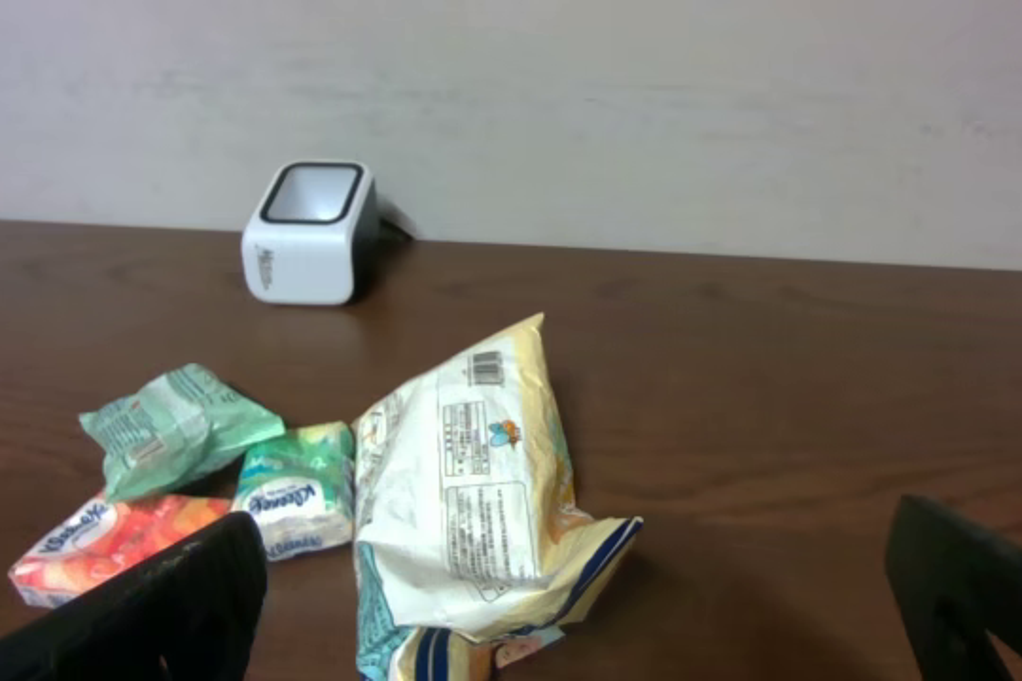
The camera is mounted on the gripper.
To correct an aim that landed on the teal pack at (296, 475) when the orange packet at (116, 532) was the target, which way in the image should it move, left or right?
left

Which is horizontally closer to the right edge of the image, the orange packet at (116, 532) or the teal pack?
the teal pack

